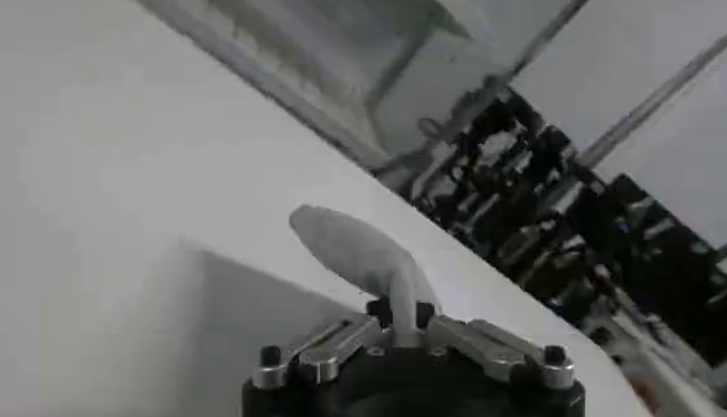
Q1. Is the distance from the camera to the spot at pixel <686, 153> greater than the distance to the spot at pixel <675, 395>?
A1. yep

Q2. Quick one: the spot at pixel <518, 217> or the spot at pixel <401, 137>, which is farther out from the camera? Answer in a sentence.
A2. The spot at pixel <518, 217> is the farther one.

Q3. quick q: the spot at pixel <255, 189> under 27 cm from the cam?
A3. nope

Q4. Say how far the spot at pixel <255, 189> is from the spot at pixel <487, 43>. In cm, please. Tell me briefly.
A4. Around 77.7 cm.

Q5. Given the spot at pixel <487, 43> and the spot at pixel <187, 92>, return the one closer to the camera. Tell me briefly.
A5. the spot at pixel <187, 92>

